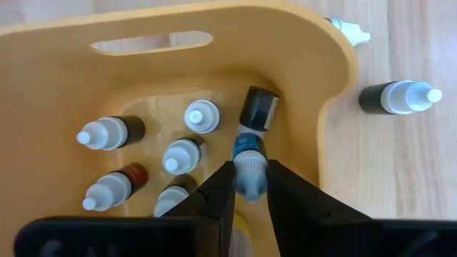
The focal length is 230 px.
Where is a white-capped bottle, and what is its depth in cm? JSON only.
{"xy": [107, 134], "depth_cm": 11.7}
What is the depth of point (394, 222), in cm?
3.5
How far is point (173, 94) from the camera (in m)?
0.150
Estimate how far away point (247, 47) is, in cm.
10.0
